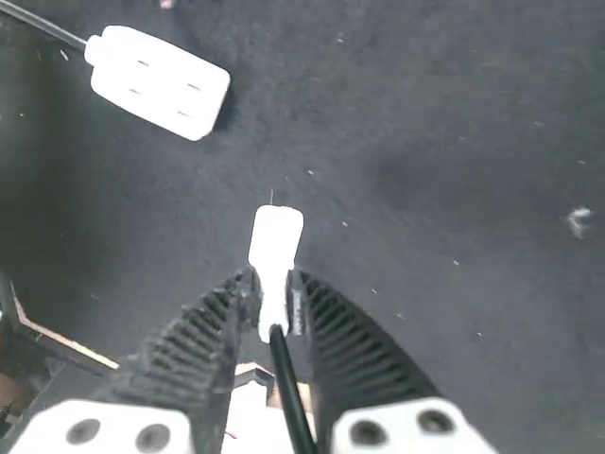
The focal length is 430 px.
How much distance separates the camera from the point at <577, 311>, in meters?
0.227m.
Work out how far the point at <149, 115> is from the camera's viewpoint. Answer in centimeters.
17.7cm.
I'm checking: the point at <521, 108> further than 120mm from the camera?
Yes.
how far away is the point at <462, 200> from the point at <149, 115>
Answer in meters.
0.146m.
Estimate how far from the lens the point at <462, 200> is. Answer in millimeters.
204mm.
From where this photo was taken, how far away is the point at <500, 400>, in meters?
0.254m.
